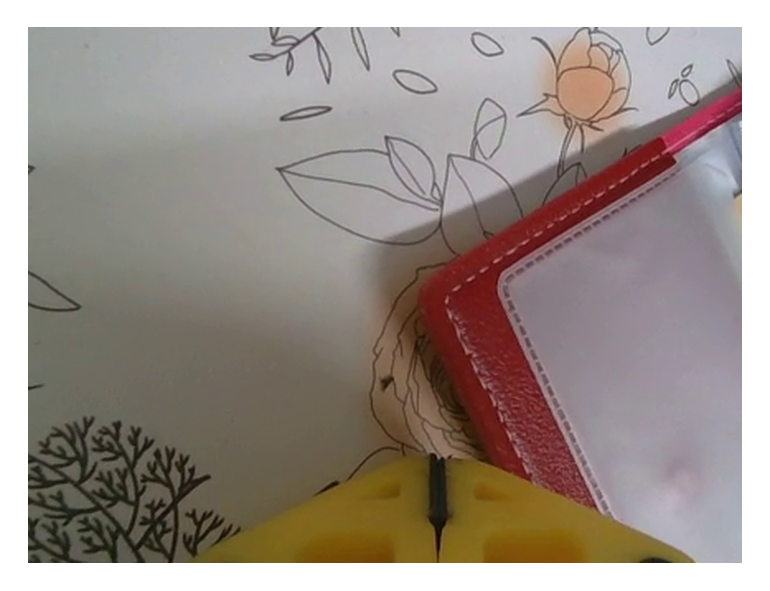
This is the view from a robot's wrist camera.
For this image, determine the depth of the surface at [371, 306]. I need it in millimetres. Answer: 97
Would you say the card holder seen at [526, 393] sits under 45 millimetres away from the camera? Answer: no
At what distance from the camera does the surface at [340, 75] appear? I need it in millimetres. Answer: 97
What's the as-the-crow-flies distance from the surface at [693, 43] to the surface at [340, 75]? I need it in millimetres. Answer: 75
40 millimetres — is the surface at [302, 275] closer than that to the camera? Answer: no
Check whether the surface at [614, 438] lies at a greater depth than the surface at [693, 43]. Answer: no
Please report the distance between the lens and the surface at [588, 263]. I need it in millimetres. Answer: 102
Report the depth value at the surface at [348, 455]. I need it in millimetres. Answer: 95
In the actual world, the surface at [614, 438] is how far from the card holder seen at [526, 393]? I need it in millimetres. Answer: 18
